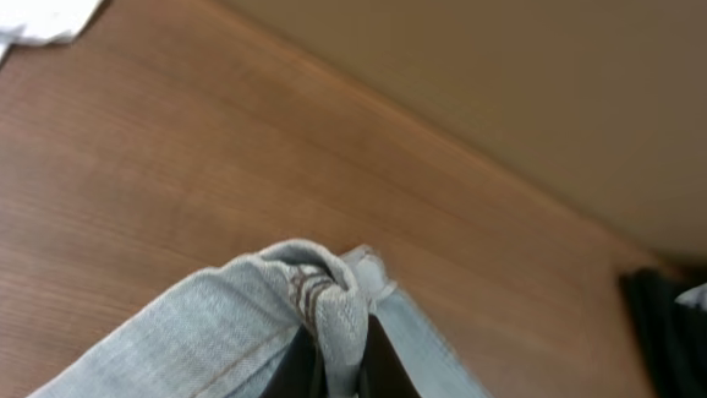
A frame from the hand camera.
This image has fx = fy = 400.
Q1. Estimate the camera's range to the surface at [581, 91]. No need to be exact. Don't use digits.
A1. thirteen inches

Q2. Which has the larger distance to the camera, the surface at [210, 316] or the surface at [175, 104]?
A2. the surface at [175, 104]

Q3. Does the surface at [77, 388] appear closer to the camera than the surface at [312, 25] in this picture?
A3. yes

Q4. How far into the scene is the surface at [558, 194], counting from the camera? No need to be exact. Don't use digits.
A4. eighteen inches

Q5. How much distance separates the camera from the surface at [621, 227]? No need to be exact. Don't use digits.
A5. nineteen inches

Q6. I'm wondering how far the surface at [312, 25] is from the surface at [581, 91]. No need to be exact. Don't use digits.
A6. nine inches

